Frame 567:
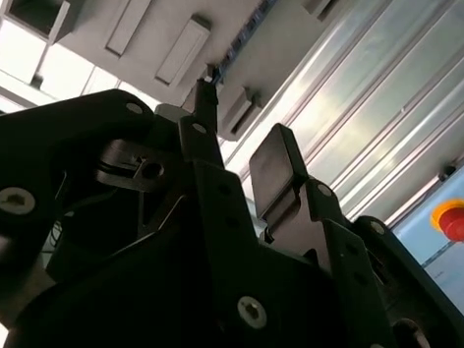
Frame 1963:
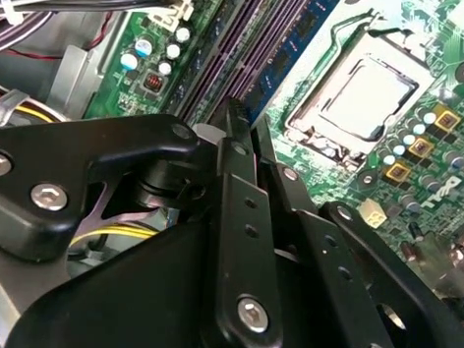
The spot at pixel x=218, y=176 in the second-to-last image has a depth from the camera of 0.097 m.
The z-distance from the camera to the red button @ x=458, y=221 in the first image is 0.342 m.
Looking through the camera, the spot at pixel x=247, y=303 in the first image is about 0.070 m away.
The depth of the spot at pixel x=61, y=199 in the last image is 0.073 m.
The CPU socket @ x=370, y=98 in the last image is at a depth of 0.193 m.
